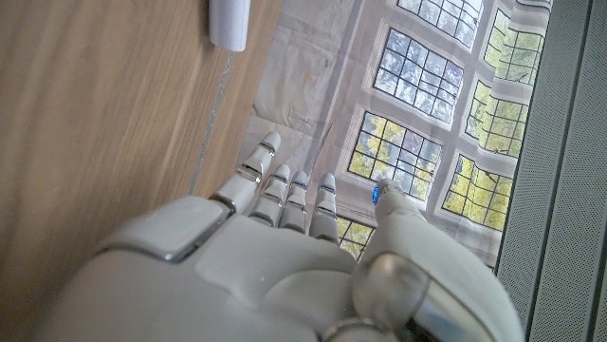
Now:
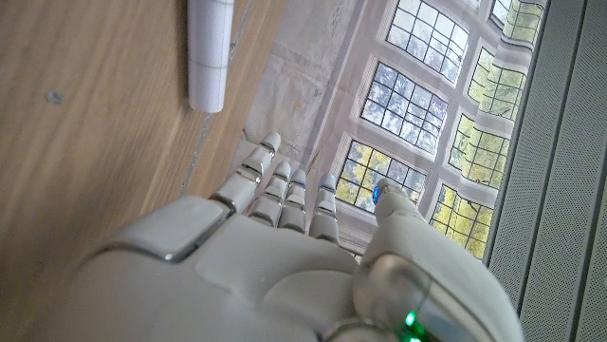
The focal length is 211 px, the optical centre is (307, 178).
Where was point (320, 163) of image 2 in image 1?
[333, 137]
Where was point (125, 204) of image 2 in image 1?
[151, 144]
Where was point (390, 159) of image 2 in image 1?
[404, 129]
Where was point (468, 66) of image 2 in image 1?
[484, 28]
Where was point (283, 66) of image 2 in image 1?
[290, 36]
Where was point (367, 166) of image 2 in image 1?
[381, 138]
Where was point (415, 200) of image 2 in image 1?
[432, 172]
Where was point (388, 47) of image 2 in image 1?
[400, 13]
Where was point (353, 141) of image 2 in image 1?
[366, 112]
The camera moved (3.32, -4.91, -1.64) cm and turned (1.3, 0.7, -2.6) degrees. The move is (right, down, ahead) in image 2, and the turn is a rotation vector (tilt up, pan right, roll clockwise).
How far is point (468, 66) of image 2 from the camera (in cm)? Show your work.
Match in image 1: (484, 28)
Lens distortion: small, but non-square pixels can throw off triangulation
Depth by eye ≈ 69.4 cm
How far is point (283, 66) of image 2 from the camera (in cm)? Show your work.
Match in image 1: (290, 36)
Lens distortion: small, but non-square pixels can throw off triangulation
Depth by eye ≈ 58.8 cm
